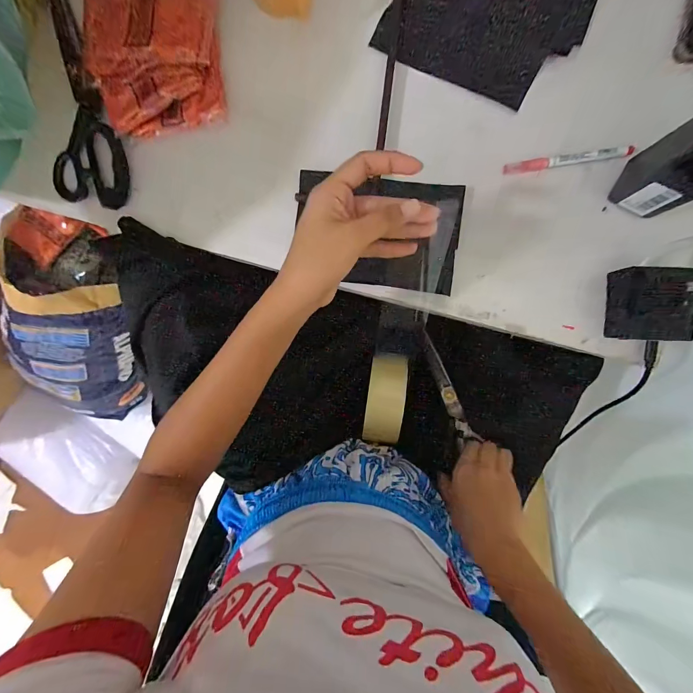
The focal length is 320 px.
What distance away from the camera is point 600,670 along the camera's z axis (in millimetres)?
279

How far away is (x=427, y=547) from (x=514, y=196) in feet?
1.309

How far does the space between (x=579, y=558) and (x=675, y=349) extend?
381 millimetres

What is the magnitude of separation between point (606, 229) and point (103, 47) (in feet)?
1.969

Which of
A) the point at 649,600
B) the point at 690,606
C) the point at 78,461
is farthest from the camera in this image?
the point at 78,461

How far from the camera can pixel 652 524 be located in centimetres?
48.0

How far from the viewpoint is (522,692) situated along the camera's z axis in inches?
7.23

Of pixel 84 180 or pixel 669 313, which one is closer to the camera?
pixel 669 313

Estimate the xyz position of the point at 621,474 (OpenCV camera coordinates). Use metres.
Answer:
(0.495, 0.230, 0.583)

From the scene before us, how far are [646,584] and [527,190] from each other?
579 millimetres

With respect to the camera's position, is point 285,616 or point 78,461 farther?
point 78,461

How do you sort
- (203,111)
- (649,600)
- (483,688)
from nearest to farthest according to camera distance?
(483,688) → (203,111) → (649,600)

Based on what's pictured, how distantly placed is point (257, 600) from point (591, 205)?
1.632 feet

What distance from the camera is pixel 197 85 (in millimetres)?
365

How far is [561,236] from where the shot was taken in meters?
0.383

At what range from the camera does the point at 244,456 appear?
0.429 m

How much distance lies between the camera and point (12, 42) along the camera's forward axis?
0.951 feet

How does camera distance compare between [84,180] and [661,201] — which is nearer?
[661,201]

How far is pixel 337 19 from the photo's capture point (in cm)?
37.9

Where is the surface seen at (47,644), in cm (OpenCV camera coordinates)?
(-15.3, 15.2, 16.6)

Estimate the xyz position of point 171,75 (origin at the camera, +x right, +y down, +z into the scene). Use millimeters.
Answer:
(-195, -302, 361)

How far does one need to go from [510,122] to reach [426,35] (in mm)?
132

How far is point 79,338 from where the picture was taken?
2.474 feet
